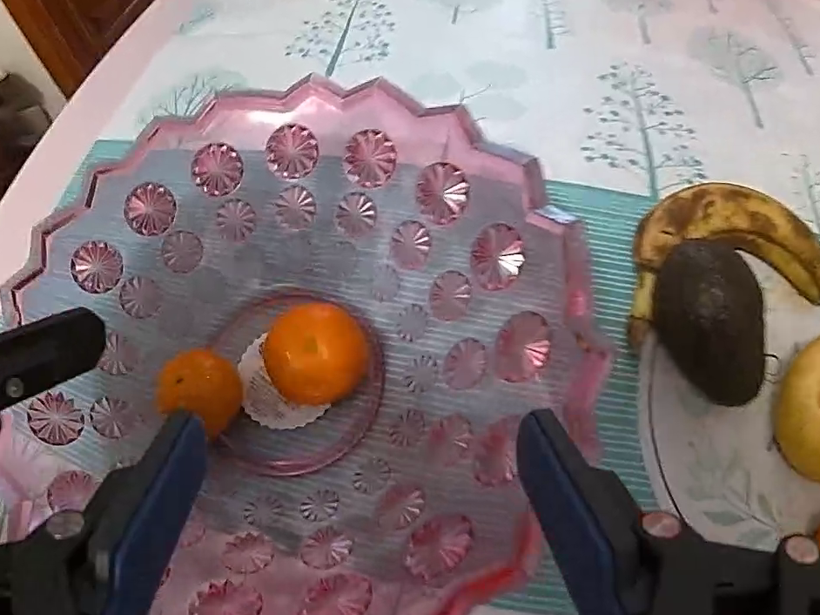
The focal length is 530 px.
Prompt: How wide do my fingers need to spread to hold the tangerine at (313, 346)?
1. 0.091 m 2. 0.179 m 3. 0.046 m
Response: 3. 0.046 m

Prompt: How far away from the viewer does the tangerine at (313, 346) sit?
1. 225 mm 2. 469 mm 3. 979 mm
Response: 1. 225 mm

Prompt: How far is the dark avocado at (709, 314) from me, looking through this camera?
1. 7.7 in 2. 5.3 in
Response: 1. 7.7 in

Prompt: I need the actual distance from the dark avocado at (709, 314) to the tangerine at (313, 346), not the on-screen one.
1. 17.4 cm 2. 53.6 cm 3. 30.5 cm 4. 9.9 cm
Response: 1. 17.4 cm

